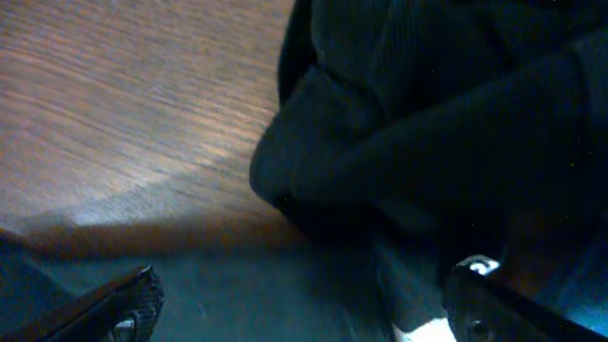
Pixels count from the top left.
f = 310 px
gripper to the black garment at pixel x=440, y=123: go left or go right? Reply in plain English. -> To reach the black garment at pixel x=440, y=123, the hand has to go right.
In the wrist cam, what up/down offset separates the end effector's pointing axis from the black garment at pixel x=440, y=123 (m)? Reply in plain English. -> Seen from the wrist camera, the black garment at pixel x=440, y=123 sits off the gripper axis vertically, at 0.054 m up.
